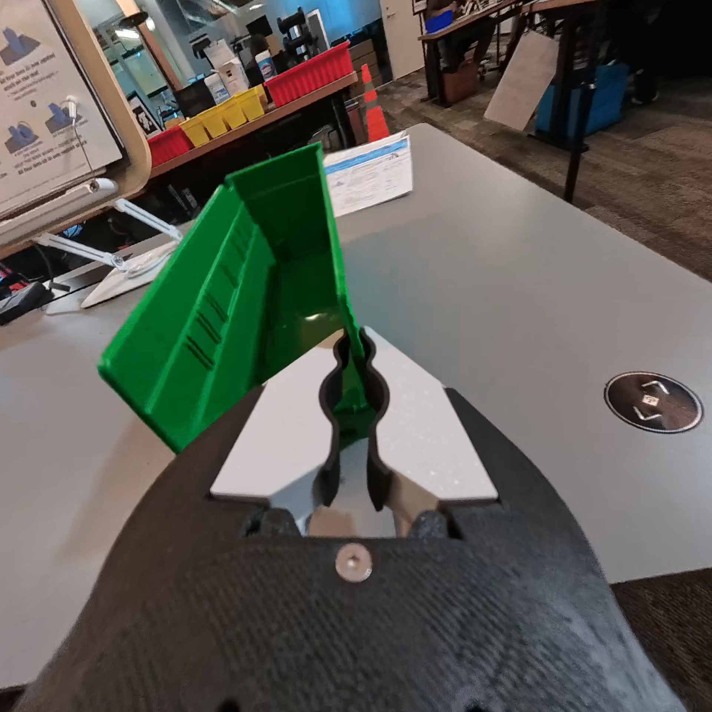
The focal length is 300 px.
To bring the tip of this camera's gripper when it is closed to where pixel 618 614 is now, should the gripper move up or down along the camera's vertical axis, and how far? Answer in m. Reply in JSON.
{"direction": "down", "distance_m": 0.056}

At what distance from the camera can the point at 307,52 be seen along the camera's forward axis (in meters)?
1.631

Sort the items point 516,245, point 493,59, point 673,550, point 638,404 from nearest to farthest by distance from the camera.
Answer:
point 673,550, point 638,404, point 516,245, point 493,59

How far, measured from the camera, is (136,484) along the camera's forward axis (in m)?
0.215

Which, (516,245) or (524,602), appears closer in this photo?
(524,602)

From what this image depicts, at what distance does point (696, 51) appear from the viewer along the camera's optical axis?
1934 mm

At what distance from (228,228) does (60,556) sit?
26.1cm

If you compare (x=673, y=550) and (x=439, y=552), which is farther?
(x=673, y=550)

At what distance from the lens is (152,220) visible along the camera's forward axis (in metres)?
0.501

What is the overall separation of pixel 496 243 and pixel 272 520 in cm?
28.4

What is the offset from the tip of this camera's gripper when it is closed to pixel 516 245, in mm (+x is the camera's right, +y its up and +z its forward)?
(137, 80, 102)

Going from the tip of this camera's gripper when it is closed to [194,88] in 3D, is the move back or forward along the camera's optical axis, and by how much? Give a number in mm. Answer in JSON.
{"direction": "forward", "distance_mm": 1580}

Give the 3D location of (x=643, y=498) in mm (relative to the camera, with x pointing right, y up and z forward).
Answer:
(118, -58, 122)

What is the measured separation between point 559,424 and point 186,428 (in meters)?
0.185

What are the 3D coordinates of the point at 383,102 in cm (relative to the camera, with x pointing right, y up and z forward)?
(45.2, 408.3, 481.9)

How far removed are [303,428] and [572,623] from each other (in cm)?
6.2

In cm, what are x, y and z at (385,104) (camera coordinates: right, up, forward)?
(45.7, 395.0, 469.0)

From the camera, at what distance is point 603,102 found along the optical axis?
179.2cm

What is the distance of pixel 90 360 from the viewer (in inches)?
14.85

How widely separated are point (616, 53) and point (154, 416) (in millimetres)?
3007

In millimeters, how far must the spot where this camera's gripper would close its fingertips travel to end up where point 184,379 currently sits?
92

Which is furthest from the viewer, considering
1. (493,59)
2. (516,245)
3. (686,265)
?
(493,59)

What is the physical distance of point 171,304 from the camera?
0.163 meters

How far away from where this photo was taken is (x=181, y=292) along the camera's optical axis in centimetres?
17.4

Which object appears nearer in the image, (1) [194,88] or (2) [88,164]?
(2) [88,164]

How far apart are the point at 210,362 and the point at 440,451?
14.9 cm

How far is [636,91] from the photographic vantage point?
1.941 m
